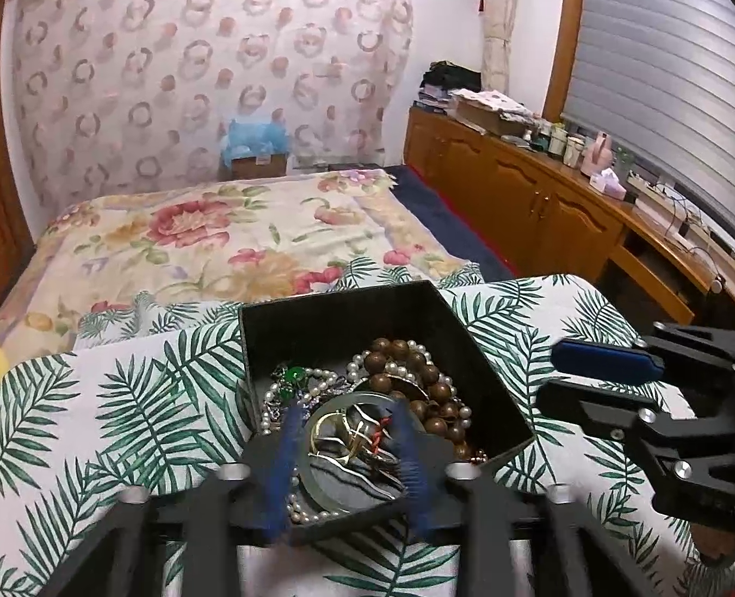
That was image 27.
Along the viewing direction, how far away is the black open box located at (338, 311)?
Approx. 21.0 centimeters.
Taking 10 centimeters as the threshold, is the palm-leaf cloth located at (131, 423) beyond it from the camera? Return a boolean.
True
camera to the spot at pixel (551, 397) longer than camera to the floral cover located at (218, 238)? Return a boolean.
False
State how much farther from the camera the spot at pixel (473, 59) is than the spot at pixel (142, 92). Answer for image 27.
Approx. 48.6 centimeters.
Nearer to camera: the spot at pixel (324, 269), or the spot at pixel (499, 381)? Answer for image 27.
The spot at pixel (499, 381).
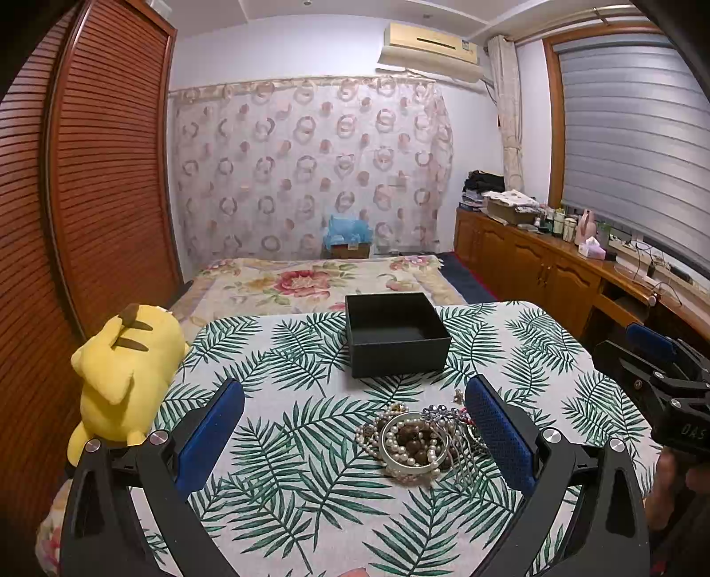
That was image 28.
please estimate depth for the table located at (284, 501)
Approx. 19.5 centimeters.
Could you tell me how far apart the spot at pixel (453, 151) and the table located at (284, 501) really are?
Approx. 251.7 centimeters.
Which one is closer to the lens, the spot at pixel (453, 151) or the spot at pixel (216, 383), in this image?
The spot at pixel (216, 383).
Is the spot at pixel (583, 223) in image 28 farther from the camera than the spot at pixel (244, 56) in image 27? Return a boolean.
False
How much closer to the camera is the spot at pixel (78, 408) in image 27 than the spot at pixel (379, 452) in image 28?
8.5 centimeters.
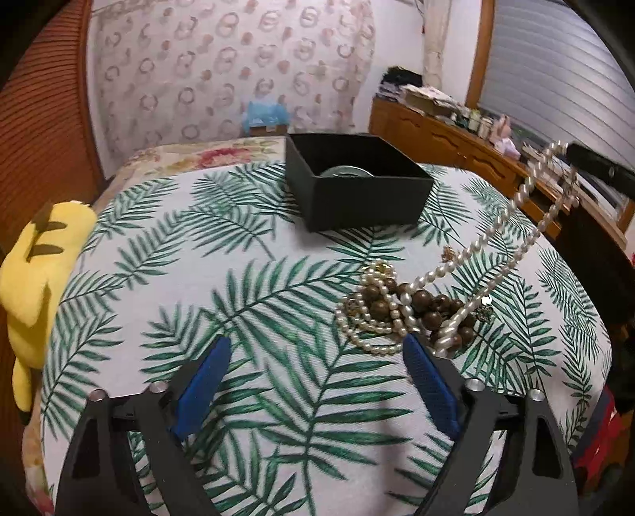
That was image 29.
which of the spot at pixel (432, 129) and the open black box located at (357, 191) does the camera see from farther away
The spot at pixel (432, 129).
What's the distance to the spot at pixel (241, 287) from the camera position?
Approx. 17.4 centimeters.
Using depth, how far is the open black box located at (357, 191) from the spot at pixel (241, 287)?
Approx. 12.4 centimeters.
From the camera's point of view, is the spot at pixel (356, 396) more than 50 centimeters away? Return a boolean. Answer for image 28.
False
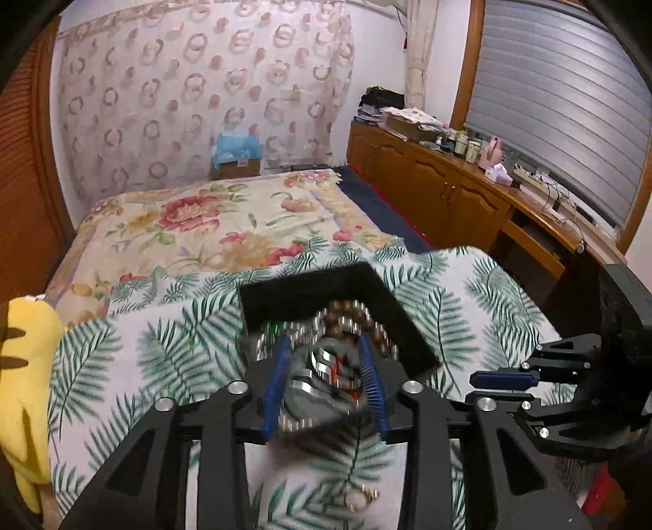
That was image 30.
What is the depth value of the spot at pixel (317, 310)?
Approx. 25.0 centimeters.
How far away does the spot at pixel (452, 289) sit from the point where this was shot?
Approx. 31.7 centimeters.
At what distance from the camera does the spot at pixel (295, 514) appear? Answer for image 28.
Approx. 18.5 centimeters.
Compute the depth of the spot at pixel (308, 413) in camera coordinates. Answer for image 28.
Approx. 29.4 centimeters.
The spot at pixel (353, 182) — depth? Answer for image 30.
Approx. 126.3 centimeters.
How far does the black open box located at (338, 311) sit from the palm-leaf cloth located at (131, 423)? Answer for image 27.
Approx. 15.9 centimeters.
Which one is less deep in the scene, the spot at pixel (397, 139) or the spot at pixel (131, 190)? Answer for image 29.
The spot at pixel (131, 190).
